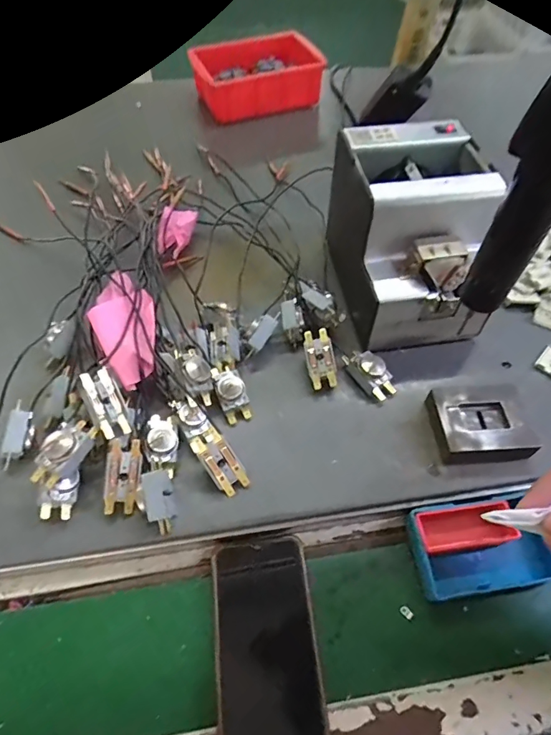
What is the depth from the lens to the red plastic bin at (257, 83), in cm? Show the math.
Edge pixels: (196, 89), (327, 62)
Actual span across the line of sight ~ 22.4 cm
Span in pixels = sqrt((327 - 196)**2 + (89 - 62)**2) = 134 px
Focal length ~ 450 px
Distance = focal length * actual span / span in pixels = 450 * 22.4 / 134 = 75.2 cm
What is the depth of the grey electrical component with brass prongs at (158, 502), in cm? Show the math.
Edge pixels: (154, 470), (163, 535)
Actual span across the line of sight ~ 5.3 cm
Span in pixels = sqrt((163 - 154)**2 + (535 - 470)**2) = 66 px
Distance = focal length * actual span / span in pixels = 450 * 5.3 / 66 = 36.1 cm
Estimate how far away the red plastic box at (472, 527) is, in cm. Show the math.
Edge pixels: (423, 547), (519, 531)
Actual span across the line of sight ~ 8.5 cm
Span in pixels = sqrt((519 - 423)**2 + (547 - 531)**2) = 97 px
Distance = focal length * actual span / span in pixels = 450 * 8.5 / 97 = 39.4 cm
